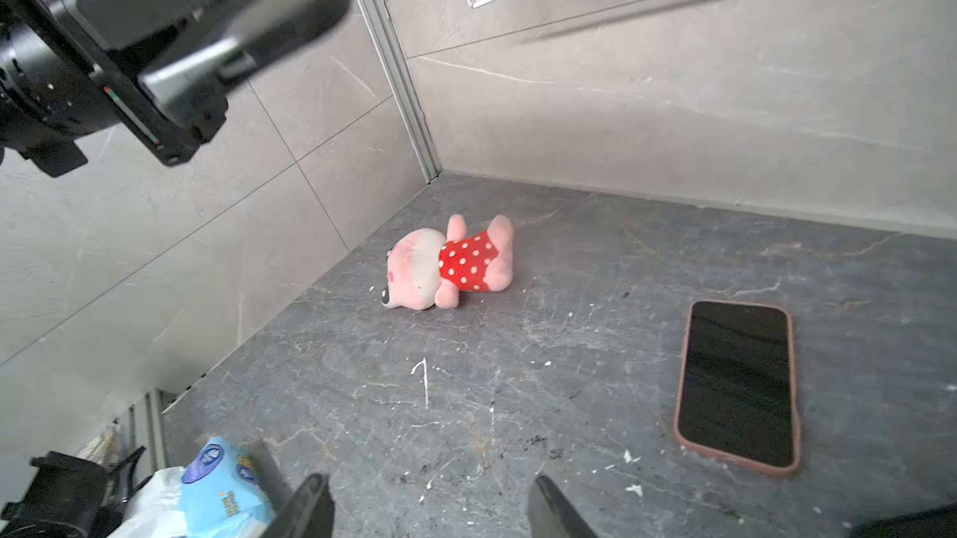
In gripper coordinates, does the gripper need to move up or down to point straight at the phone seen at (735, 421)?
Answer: It's down in the gripper's frame.
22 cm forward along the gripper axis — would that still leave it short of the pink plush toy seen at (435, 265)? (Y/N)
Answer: Y
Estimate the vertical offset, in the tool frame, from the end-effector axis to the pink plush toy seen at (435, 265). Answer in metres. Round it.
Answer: The gripper should go 0.11 m down.
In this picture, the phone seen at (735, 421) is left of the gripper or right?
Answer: right
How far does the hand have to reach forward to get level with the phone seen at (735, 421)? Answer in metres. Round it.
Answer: The phone seen at (735, 421): 0.15 m.
